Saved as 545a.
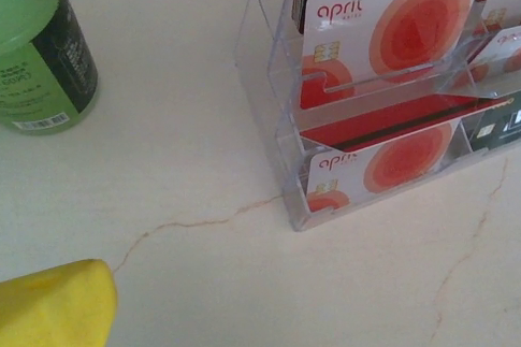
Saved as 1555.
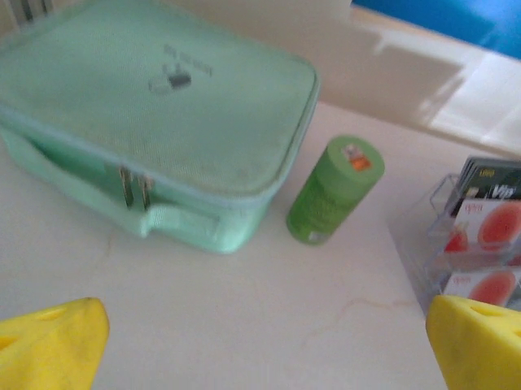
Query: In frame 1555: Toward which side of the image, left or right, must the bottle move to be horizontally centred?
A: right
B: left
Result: B
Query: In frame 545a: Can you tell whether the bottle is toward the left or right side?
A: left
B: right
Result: A
